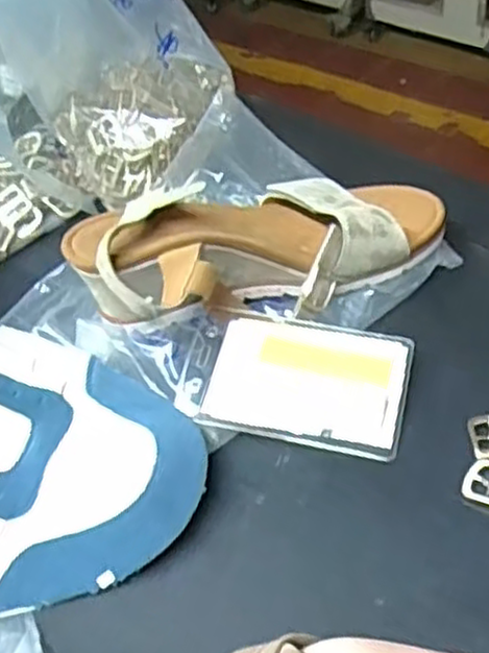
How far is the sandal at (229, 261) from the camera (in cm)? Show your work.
Opposite edges: (60, 252), (443, 239)
True size ≈ 24.4 cm
Apparent size = √((443 - 60)² + (252 - 239)²) = 383 px
Focal length ≈ 790 px
Distance = focal length · true size / apparent size = 790 · 24.4 / 383 = 50.3 cm
